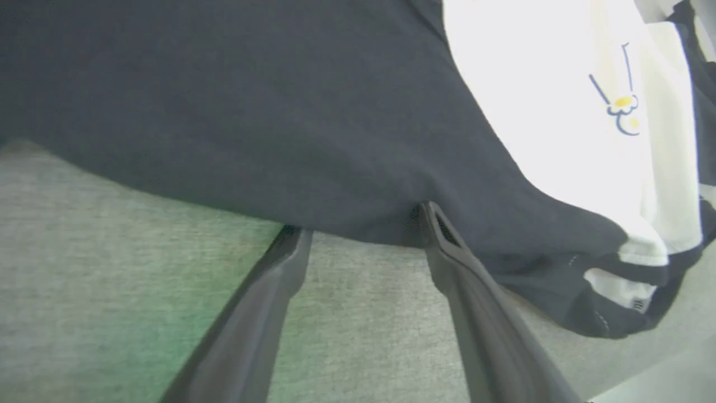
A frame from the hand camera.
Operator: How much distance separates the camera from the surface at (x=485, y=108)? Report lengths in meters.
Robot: about 0.143 meters
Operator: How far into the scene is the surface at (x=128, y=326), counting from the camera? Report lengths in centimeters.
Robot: about 8.4 centimeters
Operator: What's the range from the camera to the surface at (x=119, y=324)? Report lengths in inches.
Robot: about 3.3 inches
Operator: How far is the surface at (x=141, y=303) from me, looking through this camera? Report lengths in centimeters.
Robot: about 8.6 centimeters
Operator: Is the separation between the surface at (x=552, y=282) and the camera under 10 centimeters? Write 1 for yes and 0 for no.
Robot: 0
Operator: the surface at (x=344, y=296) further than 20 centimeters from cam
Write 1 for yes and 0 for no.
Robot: 0
